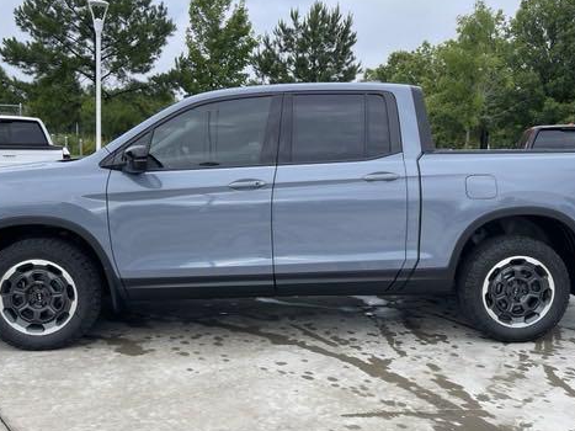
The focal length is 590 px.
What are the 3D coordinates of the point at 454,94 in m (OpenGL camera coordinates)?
(8.37, 6.06, -29.36)

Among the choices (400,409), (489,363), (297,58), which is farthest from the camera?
(297,58)

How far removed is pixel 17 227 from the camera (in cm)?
414

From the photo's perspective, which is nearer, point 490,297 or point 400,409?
point 400,409

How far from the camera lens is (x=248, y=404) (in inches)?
129

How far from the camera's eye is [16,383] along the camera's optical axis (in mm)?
3586

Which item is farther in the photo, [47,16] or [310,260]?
[47,16]

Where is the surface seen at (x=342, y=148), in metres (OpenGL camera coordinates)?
(0.39, 0.47, -4.17)

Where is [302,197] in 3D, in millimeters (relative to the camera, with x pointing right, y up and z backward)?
(102, 122, -4035)

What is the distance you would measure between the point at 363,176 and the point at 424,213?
0.50 metres

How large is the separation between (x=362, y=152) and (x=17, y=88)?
34078mm

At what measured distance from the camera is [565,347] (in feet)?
14.0

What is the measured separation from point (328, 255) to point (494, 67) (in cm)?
2812

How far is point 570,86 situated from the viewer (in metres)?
32.5

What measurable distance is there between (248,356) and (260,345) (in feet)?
0.79

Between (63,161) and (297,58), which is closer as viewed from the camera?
(63,161)

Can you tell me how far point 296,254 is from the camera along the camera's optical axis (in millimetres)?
4079

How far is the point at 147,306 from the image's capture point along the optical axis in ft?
17.5

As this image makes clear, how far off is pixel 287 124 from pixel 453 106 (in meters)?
27.1

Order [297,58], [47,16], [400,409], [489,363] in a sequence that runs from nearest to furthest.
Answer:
[400,409] < [489,363] < [47,16] < [297,58]

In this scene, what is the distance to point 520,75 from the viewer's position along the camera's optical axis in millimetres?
32464

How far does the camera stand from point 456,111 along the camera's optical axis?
2932cm

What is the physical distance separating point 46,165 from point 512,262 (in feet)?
11.1
